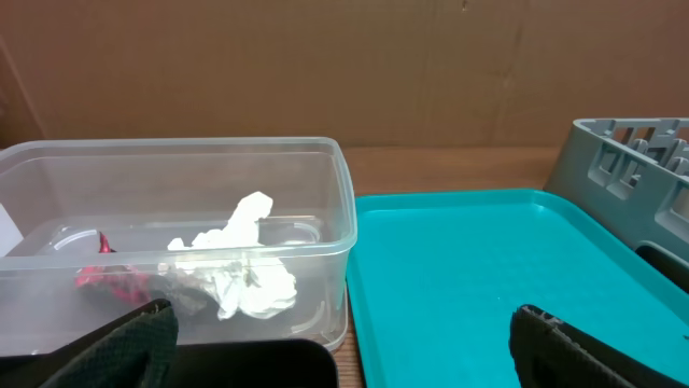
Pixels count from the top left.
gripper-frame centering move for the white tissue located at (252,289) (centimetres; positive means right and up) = [-6.6, -9.9]
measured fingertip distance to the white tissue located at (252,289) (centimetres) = 17.2
